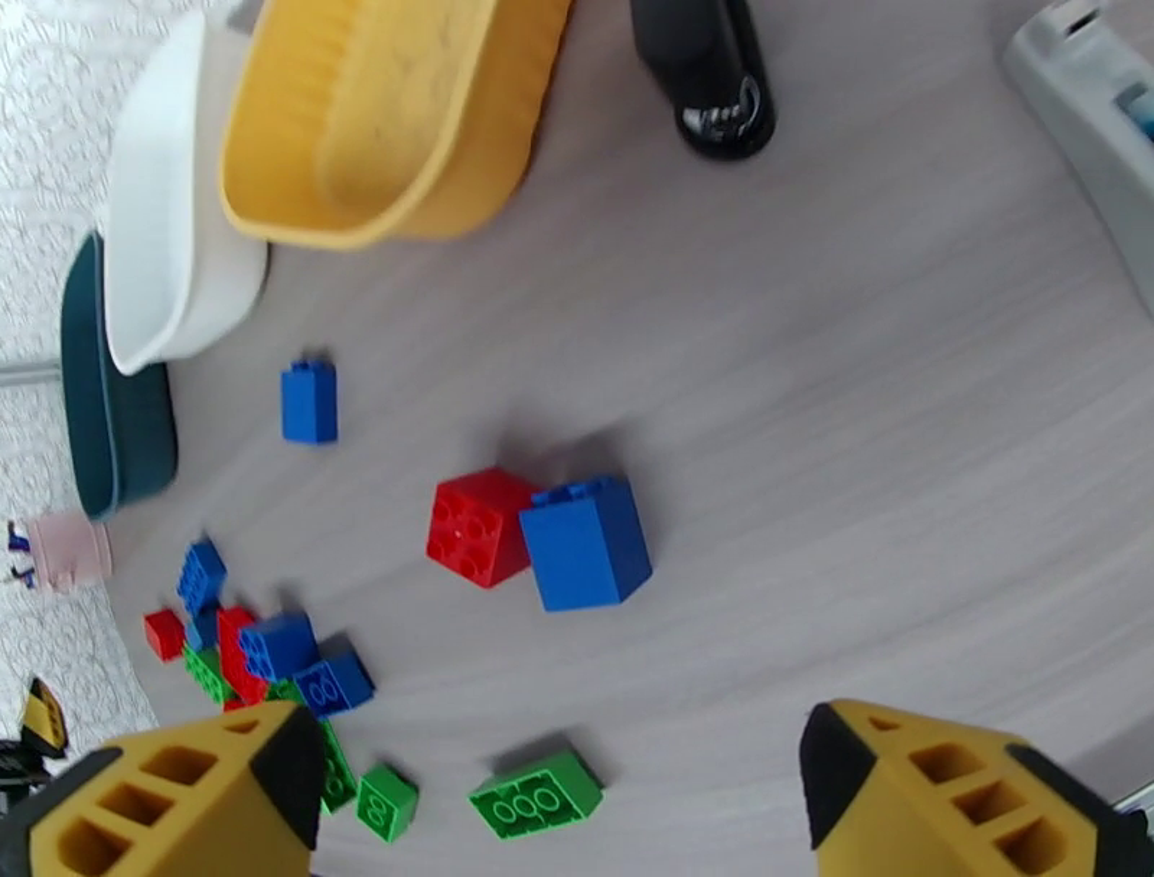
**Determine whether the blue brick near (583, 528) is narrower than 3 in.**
yes

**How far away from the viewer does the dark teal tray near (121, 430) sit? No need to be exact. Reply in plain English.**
The depth is 14 in.

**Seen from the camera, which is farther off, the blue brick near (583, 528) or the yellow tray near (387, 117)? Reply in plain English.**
It's the yellow tray.

